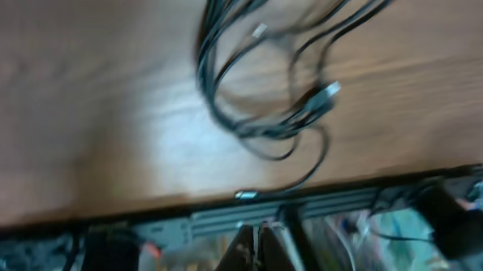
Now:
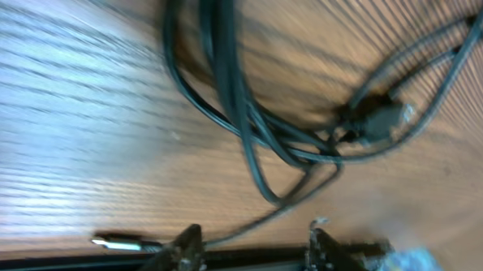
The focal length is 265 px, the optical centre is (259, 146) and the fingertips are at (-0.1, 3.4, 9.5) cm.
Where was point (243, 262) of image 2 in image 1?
[323, 193]
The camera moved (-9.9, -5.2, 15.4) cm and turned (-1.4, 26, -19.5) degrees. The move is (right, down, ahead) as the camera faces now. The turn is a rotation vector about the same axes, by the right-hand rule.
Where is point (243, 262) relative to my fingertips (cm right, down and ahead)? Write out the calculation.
Match in image 1: (323, 193)
Lens distortion: small
Without the rotation = (323, 193) rotated by (1.4, -26, 19.5) degrees = (184, 185)
Disparity in y = 185 − 262 = -77 px
Pixels from centre = 185 − 146 = 39 px
Depth = (focal length × move down − pixels from centre × move ahead) ÷ disparity = (265 × (-5.2) − 39 × 15.4) ÷ (-77) = (-1378 − 600.6) ÷ (-77) = -1978.6 ÷ (-77) = 25.7 cm
Right of the camera ≈ -1.6 cm
Down from the camera ≈ 11.4 cm
From the fingertips = (right, down, depth) − fingertips = (-1.6, 11.4, 25.7) − (-0.1, 3.4, 9.5) = (-1.5, 8.0, 16.2) cm
Between the fingers? no
